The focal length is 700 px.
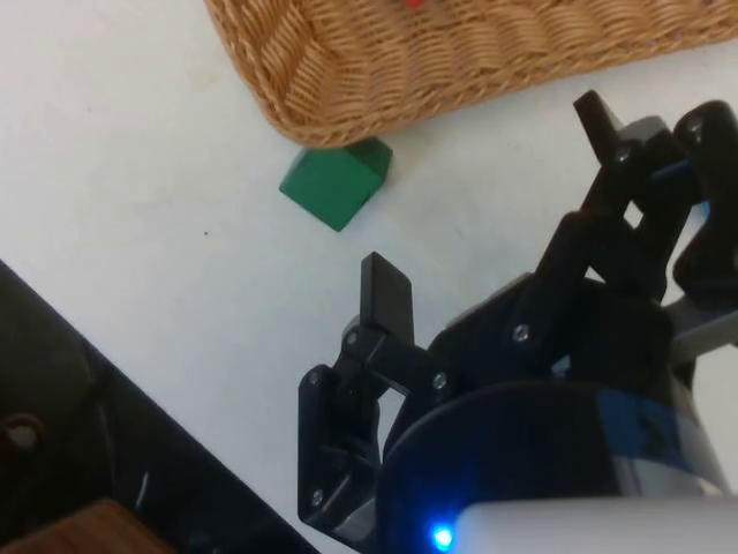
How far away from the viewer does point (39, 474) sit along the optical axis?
1377mm

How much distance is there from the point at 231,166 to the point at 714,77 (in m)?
0.31

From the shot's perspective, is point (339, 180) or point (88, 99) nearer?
point (339, 180)

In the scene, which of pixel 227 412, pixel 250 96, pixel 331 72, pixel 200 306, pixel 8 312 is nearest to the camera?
pixel 331 72

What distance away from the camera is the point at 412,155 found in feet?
1.53

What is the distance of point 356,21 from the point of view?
0.41 metres

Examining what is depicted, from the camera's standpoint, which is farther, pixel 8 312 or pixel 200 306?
pixel 8 312

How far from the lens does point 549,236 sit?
485 mm

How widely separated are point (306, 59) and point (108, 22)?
0.13 metres

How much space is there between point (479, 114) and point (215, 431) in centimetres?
37.5

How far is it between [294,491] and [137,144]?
0.36 meters

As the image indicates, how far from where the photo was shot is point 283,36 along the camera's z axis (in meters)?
0.40

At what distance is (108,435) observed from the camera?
1300 millimetres

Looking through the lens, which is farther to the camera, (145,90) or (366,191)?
(145,90)

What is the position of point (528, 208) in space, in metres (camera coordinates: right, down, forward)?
(0.107, -0.055, 0.477)

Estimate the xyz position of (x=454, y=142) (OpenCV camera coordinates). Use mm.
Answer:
(54, -96, 458)

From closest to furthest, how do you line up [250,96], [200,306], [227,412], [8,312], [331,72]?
[331,72] < [250,96] < [200,306] < [227,412] < [8,312]

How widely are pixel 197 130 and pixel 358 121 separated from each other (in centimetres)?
13.7

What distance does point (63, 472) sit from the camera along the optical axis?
1.37 meters

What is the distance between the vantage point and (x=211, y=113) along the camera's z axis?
1.545 feet

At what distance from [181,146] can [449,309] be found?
0.744ft

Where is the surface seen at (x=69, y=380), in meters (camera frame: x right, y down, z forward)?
(-0.653, 0.196, 1.531)

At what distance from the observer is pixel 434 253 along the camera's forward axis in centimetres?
50.7
